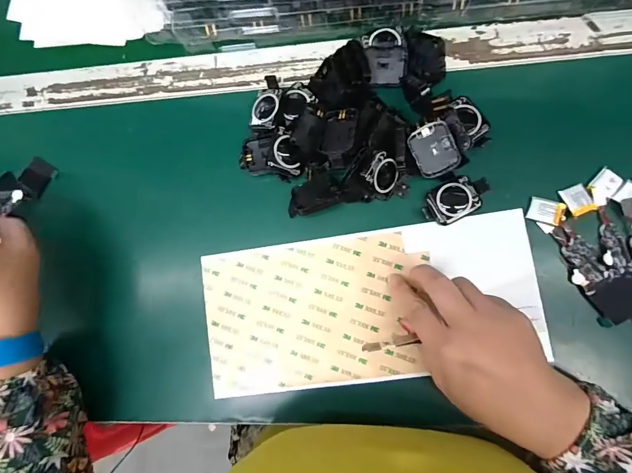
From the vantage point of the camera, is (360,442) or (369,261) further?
(369,261)

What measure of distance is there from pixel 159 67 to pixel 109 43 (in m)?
0.07

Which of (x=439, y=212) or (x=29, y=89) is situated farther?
(x=29, y=89)

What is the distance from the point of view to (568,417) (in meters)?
0.24

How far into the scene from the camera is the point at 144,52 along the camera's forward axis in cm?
37.2

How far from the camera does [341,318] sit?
310 millimetres

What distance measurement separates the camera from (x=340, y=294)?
1.025ft

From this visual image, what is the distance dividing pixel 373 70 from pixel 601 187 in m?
0.21

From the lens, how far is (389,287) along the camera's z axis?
310mm

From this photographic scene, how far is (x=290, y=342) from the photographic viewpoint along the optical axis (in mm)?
314

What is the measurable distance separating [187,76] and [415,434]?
367 mm

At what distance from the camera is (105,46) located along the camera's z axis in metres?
0.38

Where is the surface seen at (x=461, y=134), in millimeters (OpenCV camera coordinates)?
(119, -84, 298)

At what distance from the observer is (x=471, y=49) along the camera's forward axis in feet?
1.06

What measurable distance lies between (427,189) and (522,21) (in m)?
0.17

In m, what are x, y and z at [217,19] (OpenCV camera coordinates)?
(-0.090, -0.198, 0.332)

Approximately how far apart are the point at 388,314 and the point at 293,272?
3.48 inches

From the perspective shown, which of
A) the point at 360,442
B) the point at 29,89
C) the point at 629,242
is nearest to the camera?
the point at 360,442

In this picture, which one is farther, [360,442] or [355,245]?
[355,245]

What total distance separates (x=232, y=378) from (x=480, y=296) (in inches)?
8.46

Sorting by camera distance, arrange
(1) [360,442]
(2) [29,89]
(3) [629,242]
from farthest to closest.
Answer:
(2) [29,89] → (3) [629,242] → (1) [360,442]

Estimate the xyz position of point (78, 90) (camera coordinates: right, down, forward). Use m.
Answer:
(-0.240, -0.148, 0.366)

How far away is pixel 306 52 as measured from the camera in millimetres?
341
